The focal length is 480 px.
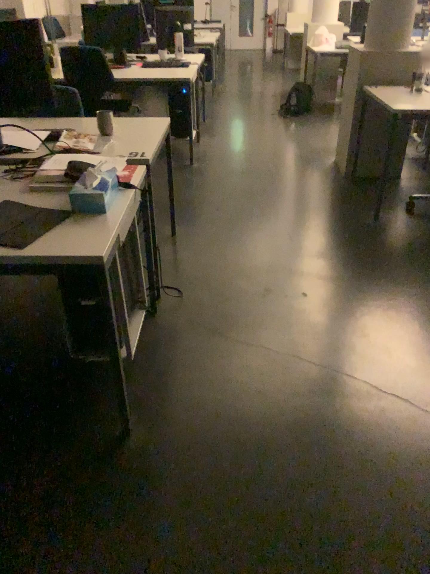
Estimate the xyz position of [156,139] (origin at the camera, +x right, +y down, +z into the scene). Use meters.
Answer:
(-0.29, -0.71, 2.39)

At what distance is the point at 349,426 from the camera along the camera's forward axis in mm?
1729

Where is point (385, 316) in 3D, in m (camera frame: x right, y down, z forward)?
(0.83, 0.17, 2.31)

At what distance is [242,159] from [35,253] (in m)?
3.31

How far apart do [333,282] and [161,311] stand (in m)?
0.95

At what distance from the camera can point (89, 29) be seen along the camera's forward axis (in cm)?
435

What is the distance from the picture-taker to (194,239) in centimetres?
306

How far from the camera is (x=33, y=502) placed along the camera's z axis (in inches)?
58.5

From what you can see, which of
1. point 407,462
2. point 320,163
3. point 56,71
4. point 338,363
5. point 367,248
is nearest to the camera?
point 407,462

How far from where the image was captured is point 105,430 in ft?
5.68

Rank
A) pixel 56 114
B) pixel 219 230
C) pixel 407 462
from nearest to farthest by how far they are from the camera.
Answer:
pixel 407 462 → pixel 56 114 → pixel 219 230

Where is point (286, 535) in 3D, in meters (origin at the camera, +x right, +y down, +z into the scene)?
(0.21, 0.74, 1.38)

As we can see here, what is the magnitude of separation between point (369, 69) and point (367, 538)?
11.2 ft

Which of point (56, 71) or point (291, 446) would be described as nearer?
point (291, 446)

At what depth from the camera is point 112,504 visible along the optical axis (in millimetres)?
1477

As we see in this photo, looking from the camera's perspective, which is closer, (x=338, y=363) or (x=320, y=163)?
(x=338, y=363)

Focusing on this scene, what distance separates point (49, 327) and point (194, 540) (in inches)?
49.1

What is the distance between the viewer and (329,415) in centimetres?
177

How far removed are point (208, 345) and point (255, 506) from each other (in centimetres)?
80

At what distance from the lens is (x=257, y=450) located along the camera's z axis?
1.64 meters

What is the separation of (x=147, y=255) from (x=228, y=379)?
2.35 ft

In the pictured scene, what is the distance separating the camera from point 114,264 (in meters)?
1.60
